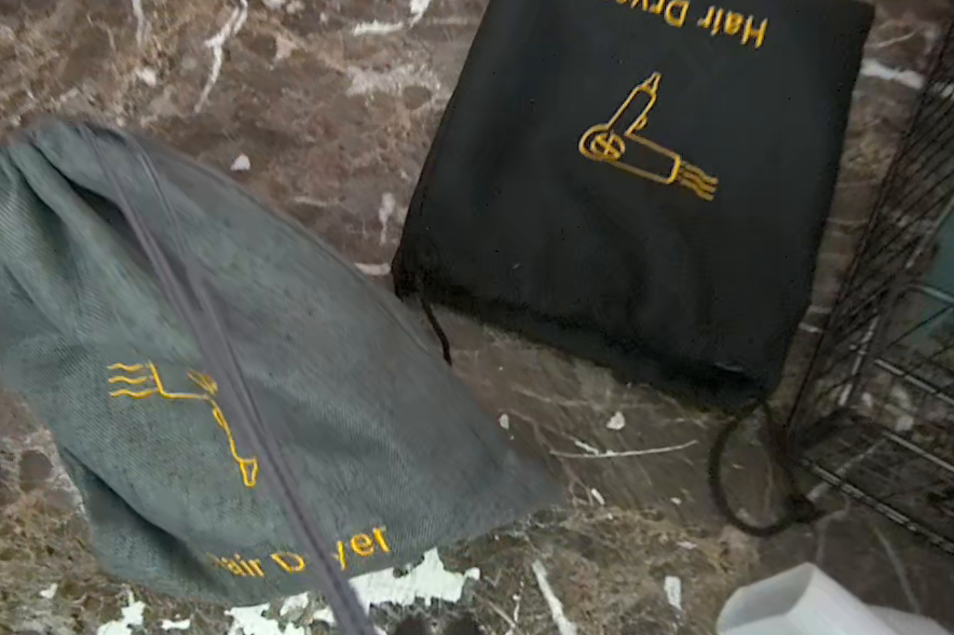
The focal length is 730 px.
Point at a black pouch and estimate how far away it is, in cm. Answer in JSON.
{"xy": [619, 203], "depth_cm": 36.9}
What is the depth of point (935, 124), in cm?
39.0
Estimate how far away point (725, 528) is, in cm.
31.6
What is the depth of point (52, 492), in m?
0.331
